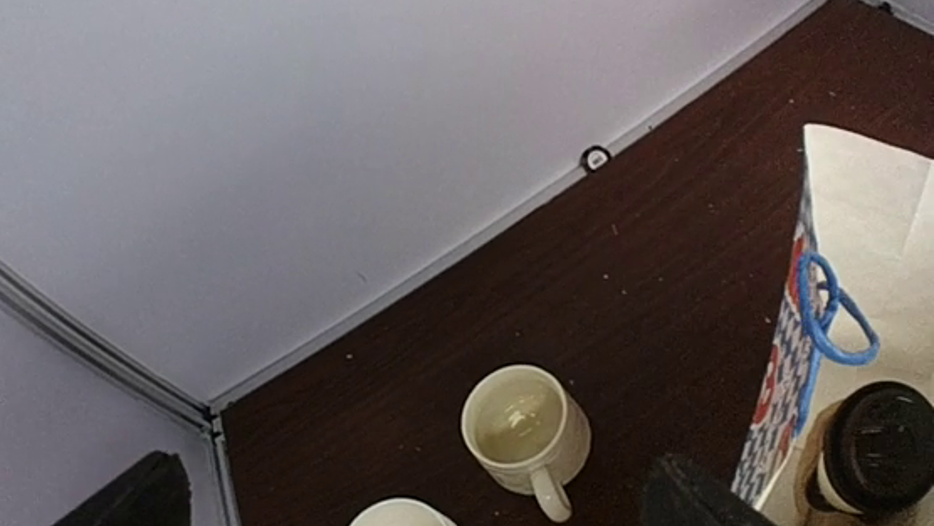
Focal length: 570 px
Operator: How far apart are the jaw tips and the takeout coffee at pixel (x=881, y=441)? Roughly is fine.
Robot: 13 in from the fingertips.
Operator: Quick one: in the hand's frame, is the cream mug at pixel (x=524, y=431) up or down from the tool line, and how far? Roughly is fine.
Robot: It's 12 in down in the gripper's frame.
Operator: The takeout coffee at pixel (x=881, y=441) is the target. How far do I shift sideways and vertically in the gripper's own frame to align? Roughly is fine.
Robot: Move 11 in right and 6 in down.
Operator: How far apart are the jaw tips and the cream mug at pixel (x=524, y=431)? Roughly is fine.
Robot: 17 in from the fingertips.
